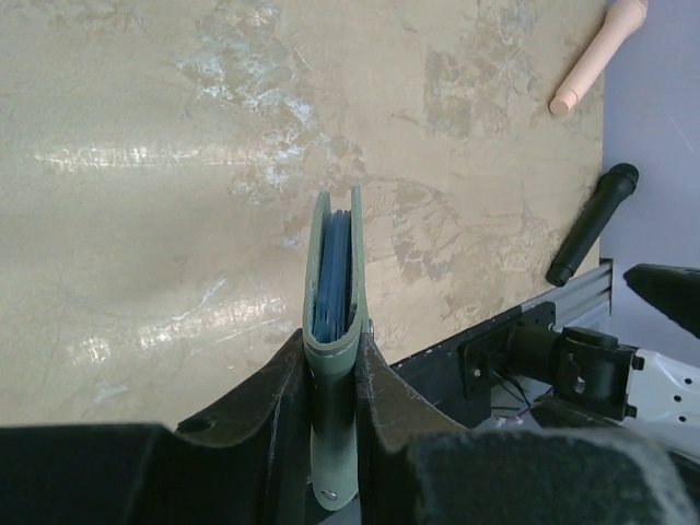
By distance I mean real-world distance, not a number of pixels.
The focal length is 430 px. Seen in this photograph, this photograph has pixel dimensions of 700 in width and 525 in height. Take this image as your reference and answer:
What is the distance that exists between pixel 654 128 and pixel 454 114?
1.261 feet

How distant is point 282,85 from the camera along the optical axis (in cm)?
31.6

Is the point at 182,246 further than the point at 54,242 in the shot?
Yes

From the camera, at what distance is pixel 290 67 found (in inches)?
12.54

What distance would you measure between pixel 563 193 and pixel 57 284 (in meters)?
0.593

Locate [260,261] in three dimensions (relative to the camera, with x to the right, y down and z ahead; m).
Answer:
(-0.073, -0.003, 0.322)

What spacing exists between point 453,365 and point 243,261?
27.8 centimetres

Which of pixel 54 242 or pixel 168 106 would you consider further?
pixel 168 106

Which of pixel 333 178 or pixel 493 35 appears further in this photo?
pixel 493 35

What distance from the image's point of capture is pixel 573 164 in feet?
1.980

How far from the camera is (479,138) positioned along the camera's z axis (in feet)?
1.528

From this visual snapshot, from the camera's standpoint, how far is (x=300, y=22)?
319 mm

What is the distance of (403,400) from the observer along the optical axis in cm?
8.4

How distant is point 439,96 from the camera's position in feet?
1.374

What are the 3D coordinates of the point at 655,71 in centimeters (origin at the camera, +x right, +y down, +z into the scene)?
(42.5, -27.7, 60.0)

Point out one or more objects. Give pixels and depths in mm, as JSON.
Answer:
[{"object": "card holder", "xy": [334, 263], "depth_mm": 126}]

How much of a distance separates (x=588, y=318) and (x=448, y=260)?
36.9 centimetres

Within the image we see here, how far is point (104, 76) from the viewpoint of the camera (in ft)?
0.809
